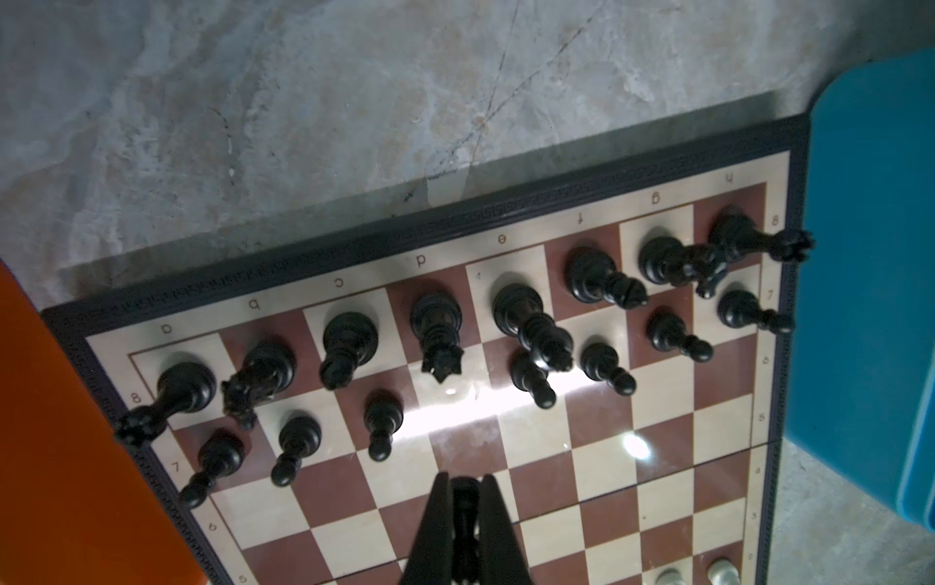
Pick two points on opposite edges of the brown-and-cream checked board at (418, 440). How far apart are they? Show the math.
Physical size ≈ 28.4 cm
Opposite edges: (165, 505), (788, 347)
Size in the image = √((788 − 165)² + (505 − 347)²) = 643 px
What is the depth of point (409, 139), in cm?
12.5
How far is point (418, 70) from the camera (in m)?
0.119
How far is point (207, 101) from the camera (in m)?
0.113
